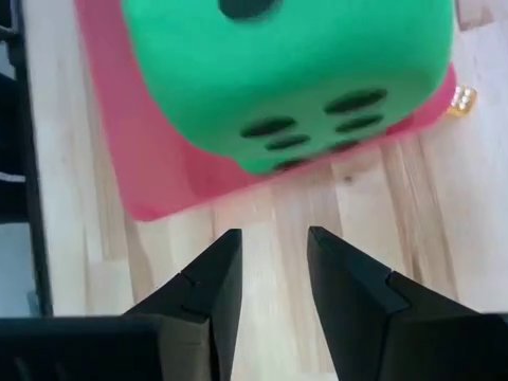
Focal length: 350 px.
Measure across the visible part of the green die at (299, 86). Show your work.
True size ~ 7.9 cm
Endpoints: (147, 86), (437, 86)
Size in the image = 437 - 147 = 290 px
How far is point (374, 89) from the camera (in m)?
0.09
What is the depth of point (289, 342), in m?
0.24
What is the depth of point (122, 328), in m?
0.03
